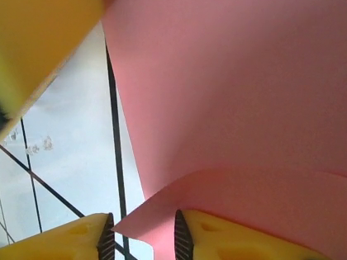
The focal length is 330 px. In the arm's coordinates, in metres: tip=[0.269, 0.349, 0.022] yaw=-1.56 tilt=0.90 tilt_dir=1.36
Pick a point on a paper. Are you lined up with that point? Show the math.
Paper: pixel (246, 55)
Going straight down, the gripper lands at: (160, 220)
Offset right in the image ≈ 0.022 m
Offset up in the image ≈ 0.051 m
Image right, in the arm's axes = (cos(yaw), sin(yaw)) = (cos(-1.56), sin(-1.56)) = (0.011, -1.000)
Image up, in the arm's axes = (-sin(yaw), cos(yaw)) = (1.000, 0.011)
Move = offset right × image right + offset up × image up = 0.022 × (0.011, -1.000) + 0.051 × (1.000, 0.011) = (0.051, -0.021) m
Goal = tip + move = (0.269, 0.349) + (0.051, -0.021) = (0.320, 0.328) m
Distance to move = √(0.051² + (-0.021)²) = 0.055 m
Lined up (within 0.02 m)? 0.055 ≥ 0.02, so no
